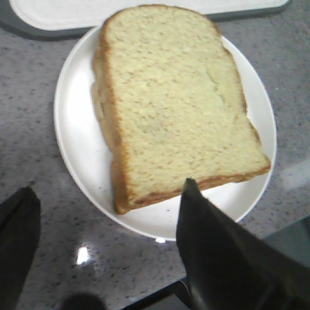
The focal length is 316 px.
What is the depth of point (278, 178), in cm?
28.0
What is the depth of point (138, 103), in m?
0.213
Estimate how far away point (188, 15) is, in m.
0.248
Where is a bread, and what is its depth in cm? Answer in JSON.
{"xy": [175, 103], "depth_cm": 22.2}
